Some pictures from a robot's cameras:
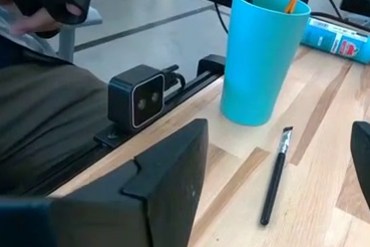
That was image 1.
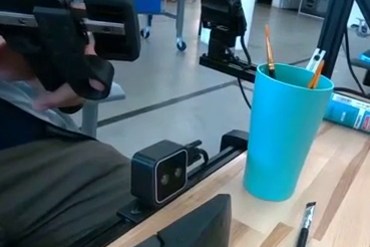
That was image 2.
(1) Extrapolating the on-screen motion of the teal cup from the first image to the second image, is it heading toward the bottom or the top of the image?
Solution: the bottom
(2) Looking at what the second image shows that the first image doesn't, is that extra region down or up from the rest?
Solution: up
